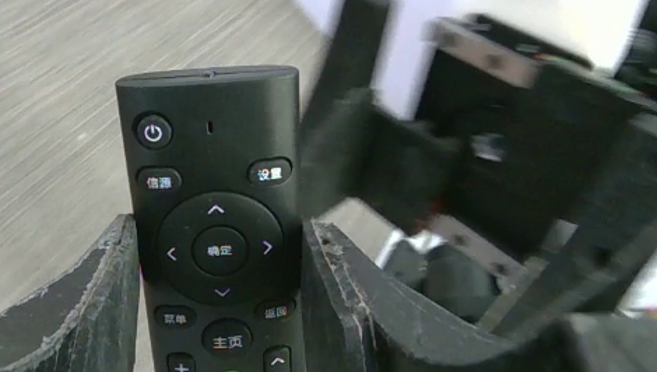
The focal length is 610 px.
<question>How far back from the lens is the spot at pixel (585, 165)? Reply in plain English.</question>
<answer>The depth is 0.212 meters.</answer>
<question>Estimate how far from the lens the spot at pixel (389, 343) is. Reply in plain English.</question>
<answer>Estimated at 0.072 meters.</answer>
<question>I want the one farther from the camera, the spot at pixel (333, 158) or the spot at pixel (287, 164). Reply in plain English.</question>
<answer>I think the spot at pixel (333, 158).</answer>
<question>How far does the camera sit from the spot at pixel (308, 283)? Reply in plain English.</question>
<answer>0.121 meters from the camera.</answer>
